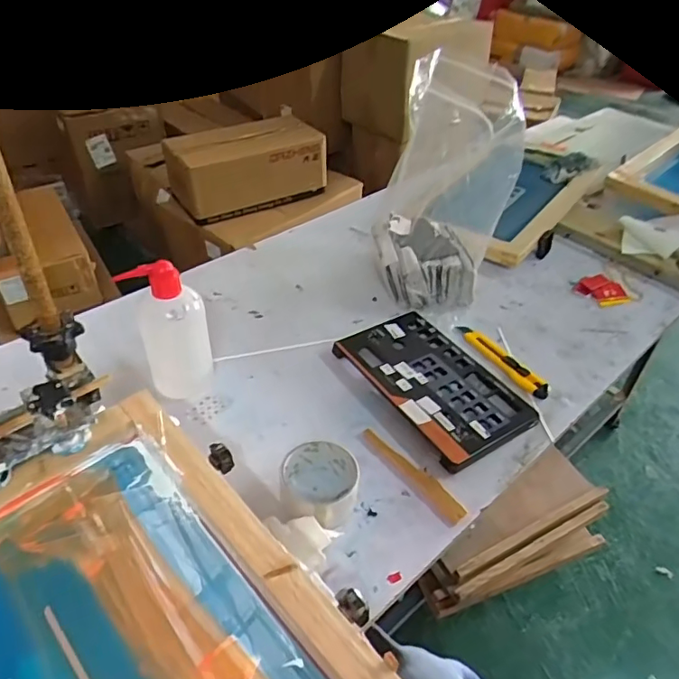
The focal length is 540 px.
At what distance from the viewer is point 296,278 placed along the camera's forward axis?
0.923 m

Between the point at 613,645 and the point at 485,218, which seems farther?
the point at 613,645

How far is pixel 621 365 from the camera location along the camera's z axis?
794mm

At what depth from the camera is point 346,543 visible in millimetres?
569

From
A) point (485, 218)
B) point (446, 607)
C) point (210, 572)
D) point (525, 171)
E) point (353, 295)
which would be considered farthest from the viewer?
point (525, 171)

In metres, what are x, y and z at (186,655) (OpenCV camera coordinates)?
(-0.111, 0.229, 0.394)

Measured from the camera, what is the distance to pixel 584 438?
4.973ft

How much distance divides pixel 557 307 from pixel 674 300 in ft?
0.706

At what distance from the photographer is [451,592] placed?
40.82 inches

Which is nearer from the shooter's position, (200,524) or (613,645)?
(200,524)

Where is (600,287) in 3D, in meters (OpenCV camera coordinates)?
(0.432, -0.086, 0.898)

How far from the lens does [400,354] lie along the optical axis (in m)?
0.759

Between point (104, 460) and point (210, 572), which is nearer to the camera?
point (210, 572)

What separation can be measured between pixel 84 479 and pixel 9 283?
101.6cm

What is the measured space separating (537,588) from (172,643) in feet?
3.477

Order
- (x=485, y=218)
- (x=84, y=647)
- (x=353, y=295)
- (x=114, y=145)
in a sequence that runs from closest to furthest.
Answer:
(x=84, y=647), (x=485, y=218), (x=353, y=295), (x=114, y=145)

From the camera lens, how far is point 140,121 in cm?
200.0

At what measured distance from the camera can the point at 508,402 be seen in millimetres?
705

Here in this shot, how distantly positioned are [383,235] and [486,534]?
2.164 feet

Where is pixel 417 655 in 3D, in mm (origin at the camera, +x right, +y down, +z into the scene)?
(73, 297, 511)

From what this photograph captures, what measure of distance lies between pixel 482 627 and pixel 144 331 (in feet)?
3.170

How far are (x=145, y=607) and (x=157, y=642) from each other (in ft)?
0.094

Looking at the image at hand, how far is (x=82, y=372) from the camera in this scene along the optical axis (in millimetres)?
519
